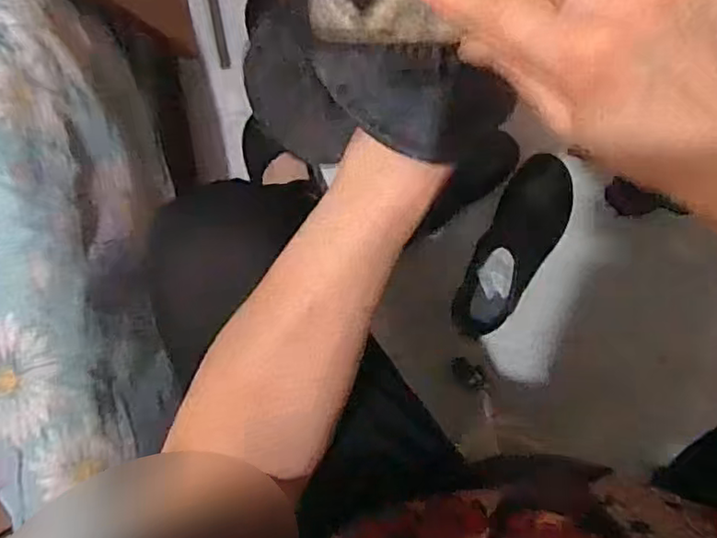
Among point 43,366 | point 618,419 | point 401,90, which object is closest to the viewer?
point 401,90

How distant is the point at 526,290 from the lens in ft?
2.79

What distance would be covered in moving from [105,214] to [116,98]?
0.404ft

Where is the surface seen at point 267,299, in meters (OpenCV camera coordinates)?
(-0.051, 0.018, 0.355)

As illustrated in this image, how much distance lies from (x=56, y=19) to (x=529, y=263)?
614 millimetres

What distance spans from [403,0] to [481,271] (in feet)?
1.86

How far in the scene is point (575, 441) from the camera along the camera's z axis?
83.8 cm

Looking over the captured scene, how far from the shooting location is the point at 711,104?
24.1 centimetres

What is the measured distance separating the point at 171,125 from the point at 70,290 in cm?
25.8

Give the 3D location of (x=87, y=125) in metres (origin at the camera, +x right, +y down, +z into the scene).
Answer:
(-0.255, -0.135, 0.602)

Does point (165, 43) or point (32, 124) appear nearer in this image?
point (32, 124)

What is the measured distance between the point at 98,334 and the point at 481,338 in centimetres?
49.3

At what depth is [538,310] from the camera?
85.2cm

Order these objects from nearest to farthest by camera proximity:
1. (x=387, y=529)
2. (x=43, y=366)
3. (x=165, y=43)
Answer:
1. (x=387, y=529)
2. (x=43, y=366)
3. (x=165, y=43)

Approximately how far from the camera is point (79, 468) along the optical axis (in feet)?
1.81

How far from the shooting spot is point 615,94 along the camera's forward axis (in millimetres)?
236

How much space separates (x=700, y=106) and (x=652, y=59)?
0.03 metres

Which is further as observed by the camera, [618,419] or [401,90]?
[618,419]

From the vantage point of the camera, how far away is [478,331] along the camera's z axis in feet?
2.75

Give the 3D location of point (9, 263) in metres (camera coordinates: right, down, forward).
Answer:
(-0.294, -0.005, 0.543)

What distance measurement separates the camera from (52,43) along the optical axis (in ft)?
1.87

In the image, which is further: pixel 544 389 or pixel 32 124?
pixel 544 389

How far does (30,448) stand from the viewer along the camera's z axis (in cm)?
53.7
